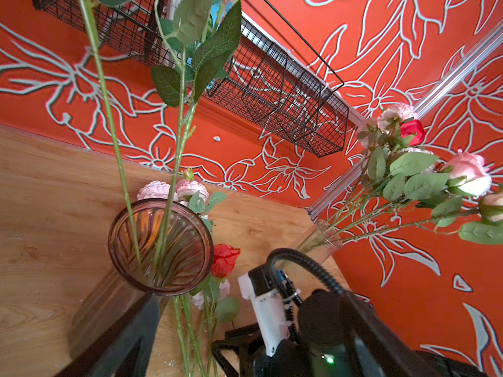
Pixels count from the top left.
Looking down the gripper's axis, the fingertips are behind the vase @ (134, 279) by 5.4 centimeters.
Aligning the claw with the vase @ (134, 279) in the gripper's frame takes 8.6 centimeters to the left and 4.9 centimeters down.
